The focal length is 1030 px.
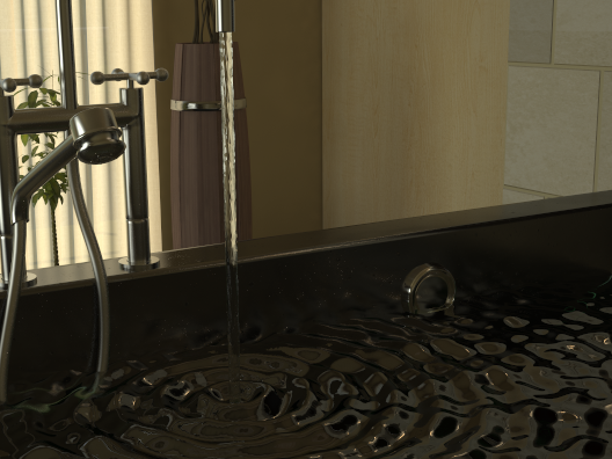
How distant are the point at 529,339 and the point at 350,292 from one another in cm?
25

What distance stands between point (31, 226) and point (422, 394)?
249 cm

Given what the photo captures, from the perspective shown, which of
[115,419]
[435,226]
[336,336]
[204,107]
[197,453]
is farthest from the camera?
[204,107]

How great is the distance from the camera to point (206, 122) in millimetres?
2869

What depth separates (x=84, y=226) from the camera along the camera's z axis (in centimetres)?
124

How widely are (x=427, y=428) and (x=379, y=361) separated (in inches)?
8.8

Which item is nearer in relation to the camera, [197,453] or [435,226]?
[197,453]

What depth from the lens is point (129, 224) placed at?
130cm

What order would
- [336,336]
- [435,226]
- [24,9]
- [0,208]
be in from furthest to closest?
[24,9]
[435,226]
[336,336]
[0,208]

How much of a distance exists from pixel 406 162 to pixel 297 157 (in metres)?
0.56

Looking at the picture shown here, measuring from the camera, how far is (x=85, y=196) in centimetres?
351

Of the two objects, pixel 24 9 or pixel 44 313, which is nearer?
pixel 44 313

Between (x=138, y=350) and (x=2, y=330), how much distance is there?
7.2 inches

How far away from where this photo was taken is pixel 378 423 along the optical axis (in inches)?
42.7

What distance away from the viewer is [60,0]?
47.3 inches

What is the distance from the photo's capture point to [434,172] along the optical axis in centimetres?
342

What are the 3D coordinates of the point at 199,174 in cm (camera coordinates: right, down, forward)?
(-30, -15, 289)

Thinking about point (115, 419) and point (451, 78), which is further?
point (451, 78)

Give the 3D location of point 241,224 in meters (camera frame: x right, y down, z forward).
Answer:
(-0.19, -0.01, 2.96)

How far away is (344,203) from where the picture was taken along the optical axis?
391cm

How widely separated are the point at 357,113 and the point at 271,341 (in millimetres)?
2465

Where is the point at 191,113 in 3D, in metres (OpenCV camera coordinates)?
(-0.32, -0.33, 2.88)

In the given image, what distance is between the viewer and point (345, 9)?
3.76 metres
